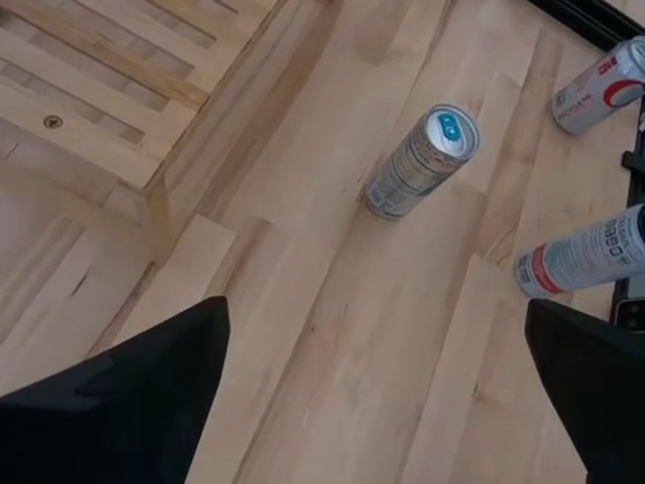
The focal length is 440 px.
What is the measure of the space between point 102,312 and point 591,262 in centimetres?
43.0

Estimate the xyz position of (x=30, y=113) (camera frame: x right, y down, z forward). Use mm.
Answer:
(-150, -66, 231)

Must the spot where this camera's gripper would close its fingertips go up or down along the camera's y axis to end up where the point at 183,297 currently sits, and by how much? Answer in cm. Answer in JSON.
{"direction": "down", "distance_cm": 2.8}

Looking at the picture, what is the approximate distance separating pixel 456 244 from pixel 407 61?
0.240 m

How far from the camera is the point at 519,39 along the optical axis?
0.609 meters

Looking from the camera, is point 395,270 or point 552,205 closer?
point 395,270

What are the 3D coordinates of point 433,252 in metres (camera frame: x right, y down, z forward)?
(0.120, 0.011, 0.465)

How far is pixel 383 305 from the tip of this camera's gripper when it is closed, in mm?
328

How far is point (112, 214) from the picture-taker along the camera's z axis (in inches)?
15.19

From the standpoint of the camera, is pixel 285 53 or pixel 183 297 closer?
pixel 183 297

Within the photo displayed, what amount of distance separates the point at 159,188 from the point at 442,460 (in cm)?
34.5

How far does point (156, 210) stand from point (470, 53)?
1.579ft

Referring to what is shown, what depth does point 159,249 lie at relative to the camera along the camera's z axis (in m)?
0.351

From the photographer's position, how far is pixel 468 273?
0.468m

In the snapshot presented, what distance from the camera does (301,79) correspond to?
48.7 cm

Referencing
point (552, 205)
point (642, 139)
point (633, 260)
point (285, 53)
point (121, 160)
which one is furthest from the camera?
point (642, 139)

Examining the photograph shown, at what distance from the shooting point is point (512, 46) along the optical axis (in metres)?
0.599

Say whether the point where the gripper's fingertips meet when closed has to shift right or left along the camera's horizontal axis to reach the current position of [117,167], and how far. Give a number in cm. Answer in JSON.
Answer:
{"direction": "left", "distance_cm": 12.4}

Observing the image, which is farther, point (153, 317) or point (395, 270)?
point (395, 270)

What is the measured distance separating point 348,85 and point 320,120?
0.063 m

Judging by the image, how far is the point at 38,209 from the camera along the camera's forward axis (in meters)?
0.374

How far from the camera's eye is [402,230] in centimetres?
46.3

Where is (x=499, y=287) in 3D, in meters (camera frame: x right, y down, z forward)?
(0.197, 0.050, 0.473)

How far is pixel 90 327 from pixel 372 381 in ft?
0.806

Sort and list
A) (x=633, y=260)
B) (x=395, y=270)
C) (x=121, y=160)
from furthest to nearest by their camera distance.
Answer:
(x=395, y=270)
(x=633, y=260)
(x=121, y=160)

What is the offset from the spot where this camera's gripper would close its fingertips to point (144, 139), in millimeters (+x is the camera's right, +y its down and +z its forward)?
(-113, -76, 134)

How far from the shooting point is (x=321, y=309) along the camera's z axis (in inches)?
16.27
